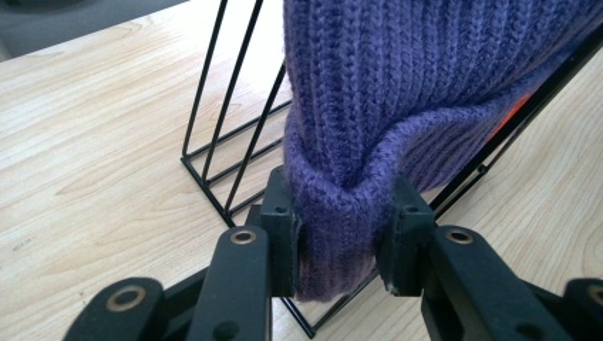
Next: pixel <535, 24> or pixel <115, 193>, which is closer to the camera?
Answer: pixel <535, 24>
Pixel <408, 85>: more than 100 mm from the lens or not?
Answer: nope
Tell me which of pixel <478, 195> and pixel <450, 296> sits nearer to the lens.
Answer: pixel <450, 296>
